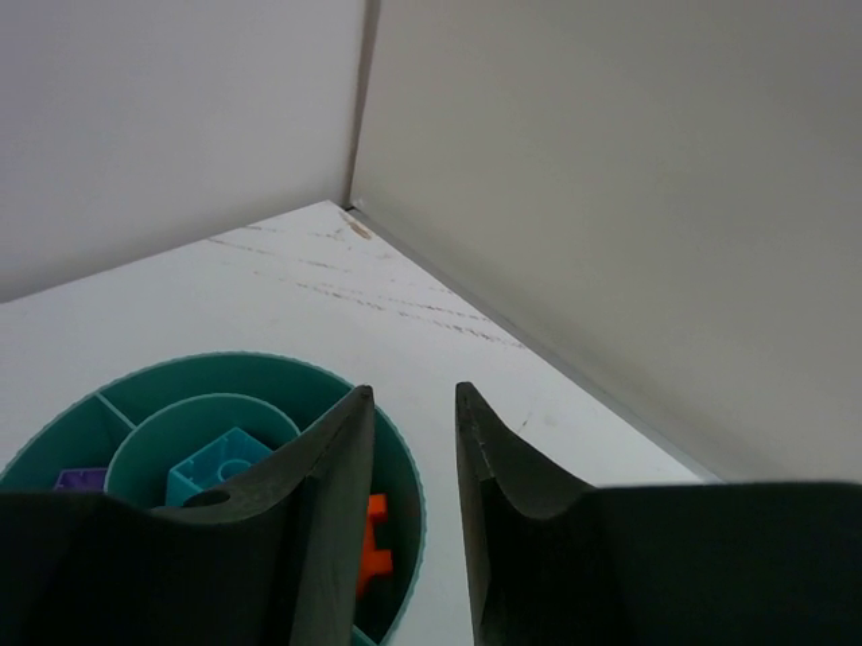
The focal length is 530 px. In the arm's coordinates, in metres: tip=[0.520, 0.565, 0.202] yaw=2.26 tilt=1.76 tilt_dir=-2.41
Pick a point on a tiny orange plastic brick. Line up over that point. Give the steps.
Tiny orange plastic brick: at (375, 564)
Going straight down, the gripper lands at: (352, 627)
Gap right in the image: about 0.002 m
Gap up in the image: about 0.001 m
Image right, in the arm's axes = (cos(yaw), sin(yaw)) = (cos(2.26), sin(2.26)) = (-0.636, 0.772)
Image up, in the arm's axes = (-sin(yaw), cos(yaw)) = (-0.772, -0.636)
Move = gap right * image right + gap up * image up = 0.002 * (-0.636, 0.772) + 0.001 * (-0.772, -0.636) = (-0.002, 0.001) m
New position = tip + move = (0.520, 0.565) + (-0.002, 0.001) = (0.518, 0.566) m
Length of the move = sqrt((-0.002)^2 + 0.001^2) = 0.002 m
Lined up before the move (within 0.02 m)? 0.002 < 0.02, so yes
